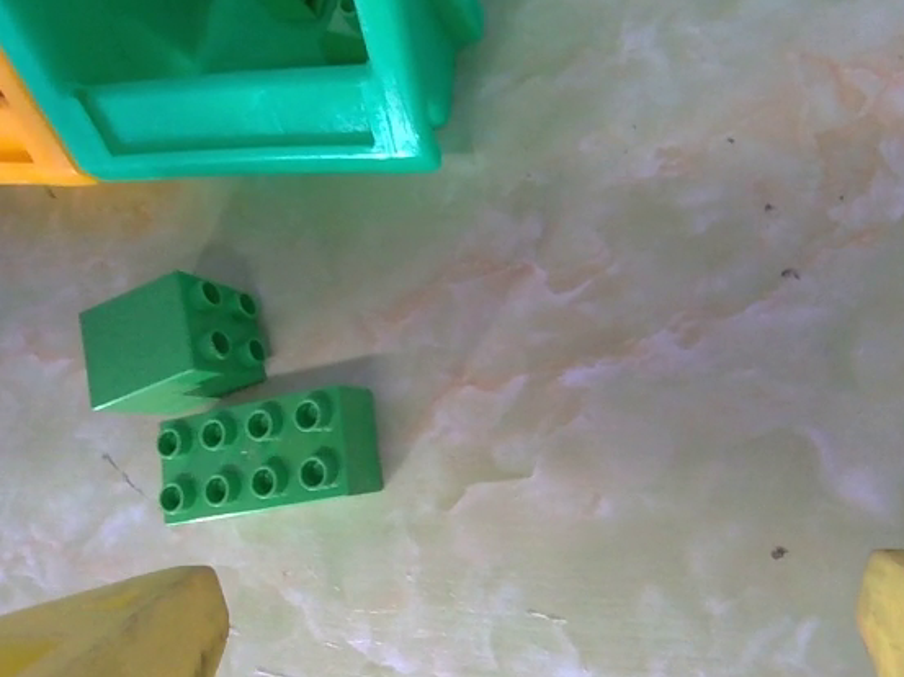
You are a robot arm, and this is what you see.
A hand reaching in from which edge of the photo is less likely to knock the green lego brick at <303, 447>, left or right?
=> right
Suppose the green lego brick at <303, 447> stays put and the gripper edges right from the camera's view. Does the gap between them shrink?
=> no
